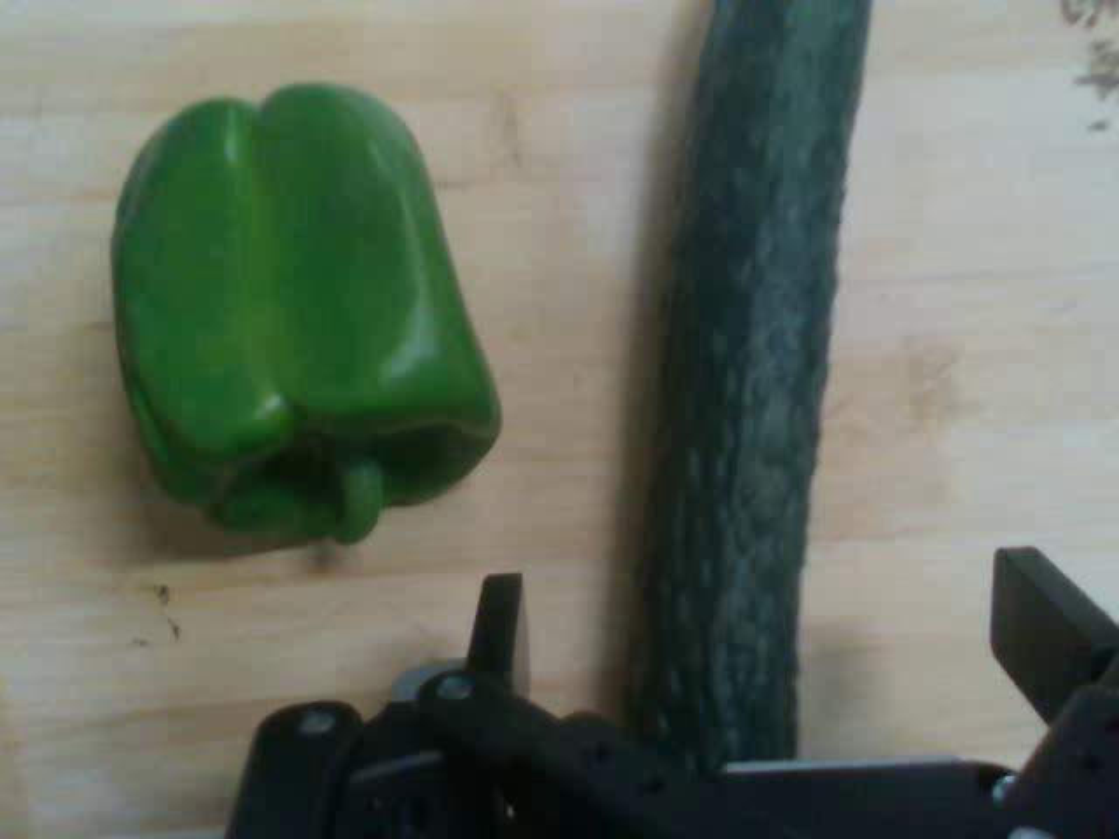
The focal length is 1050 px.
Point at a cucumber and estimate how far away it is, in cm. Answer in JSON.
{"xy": [747, 301], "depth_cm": 22.4}
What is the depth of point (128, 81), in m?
0.26
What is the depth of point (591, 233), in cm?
26.2
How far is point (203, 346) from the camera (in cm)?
18.3
